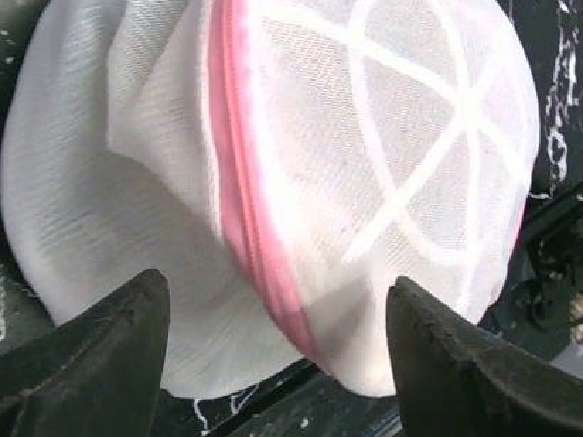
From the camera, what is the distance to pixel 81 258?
0.179 meters

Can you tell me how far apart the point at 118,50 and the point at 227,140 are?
1.80 inches

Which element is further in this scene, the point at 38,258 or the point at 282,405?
the point at 282,405

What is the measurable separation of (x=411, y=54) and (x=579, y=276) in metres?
0.391

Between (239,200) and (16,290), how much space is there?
5.36 inches

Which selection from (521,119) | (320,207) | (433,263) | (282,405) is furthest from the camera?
(282,405)

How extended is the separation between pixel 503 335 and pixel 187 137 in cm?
36.8

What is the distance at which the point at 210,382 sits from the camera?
20.9 centimetres

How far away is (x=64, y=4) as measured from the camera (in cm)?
17.5

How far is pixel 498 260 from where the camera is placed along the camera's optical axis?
0.201 m

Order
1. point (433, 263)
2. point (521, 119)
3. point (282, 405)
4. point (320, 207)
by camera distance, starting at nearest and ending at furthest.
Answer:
point (320, 207), point (433, 263), point (521, 119), point (282, 405)

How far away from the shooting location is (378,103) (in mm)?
156

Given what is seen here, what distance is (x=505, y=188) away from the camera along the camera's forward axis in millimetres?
199

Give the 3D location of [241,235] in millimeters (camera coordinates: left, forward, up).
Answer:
(11, 131, -4)

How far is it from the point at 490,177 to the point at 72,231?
12.7cm

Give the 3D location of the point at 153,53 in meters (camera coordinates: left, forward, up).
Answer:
(0.034, 0.149, 0.041)

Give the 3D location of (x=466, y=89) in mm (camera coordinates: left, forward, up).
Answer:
(-51, 179, 38)

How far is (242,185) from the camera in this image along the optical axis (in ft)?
0.426

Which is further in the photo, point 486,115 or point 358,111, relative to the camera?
point 486,115

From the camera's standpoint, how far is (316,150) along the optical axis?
142 millimetres

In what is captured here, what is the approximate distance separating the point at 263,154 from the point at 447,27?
82mm

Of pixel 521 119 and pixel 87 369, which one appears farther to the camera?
pixel 521 119

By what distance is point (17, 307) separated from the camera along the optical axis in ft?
0.748
